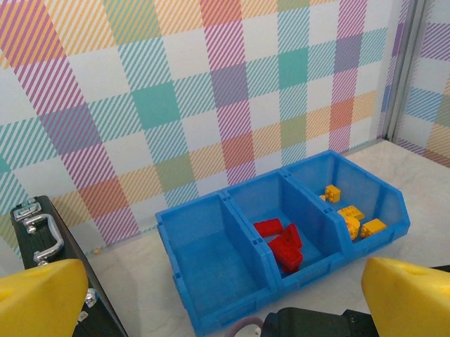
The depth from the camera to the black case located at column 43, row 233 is 42 cm.
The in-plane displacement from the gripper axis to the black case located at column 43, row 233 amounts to 27 cm to the left and 20 cm down.
